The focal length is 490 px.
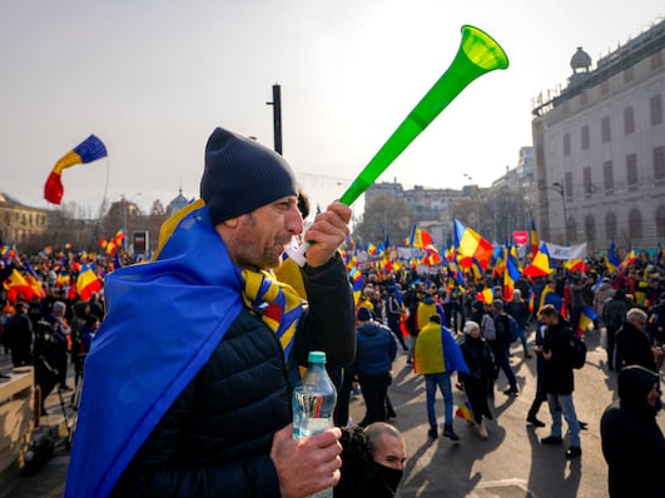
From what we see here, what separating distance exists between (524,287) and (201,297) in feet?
57.8

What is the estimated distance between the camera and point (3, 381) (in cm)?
651

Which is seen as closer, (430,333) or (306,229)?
(306,229)

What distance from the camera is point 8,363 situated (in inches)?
532

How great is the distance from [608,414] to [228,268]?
3.70 meters

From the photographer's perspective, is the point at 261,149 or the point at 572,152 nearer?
the point at 261,149

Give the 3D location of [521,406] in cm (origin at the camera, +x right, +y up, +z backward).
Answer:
(349, -290, -889)

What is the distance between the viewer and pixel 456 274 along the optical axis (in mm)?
17169

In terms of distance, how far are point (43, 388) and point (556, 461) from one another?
26.4 ft

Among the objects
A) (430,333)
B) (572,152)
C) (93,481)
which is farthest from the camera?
(572,152)

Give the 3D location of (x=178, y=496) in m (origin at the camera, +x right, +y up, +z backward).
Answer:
(-0.38, -0.61, -1.22)

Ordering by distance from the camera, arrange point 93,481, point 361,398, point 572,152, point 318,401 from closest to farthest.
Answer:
point 93,481 < point 318,401 < point 361,398 < point 572,152

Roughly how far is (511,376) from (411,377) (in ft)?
8.44

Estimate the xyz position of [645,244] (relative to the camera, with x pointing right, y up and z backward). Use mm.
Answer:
(25031, 345, -38147)

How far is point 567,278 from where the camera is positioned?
1926 cm

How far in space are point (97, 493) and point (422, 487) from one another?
211 inches

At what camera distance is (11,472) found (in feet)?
20.7

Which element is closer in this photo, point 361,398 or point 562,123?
point 361,398

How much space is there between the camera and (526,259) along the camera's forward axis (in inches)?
1148

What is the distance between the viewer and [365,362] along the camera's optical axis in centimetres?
725

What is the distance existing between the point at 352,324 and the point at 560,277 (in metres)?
22.2

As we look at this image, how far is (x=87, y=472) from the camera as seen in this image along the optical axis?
124cm

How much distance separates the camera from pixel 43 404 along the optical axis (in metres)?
8.70
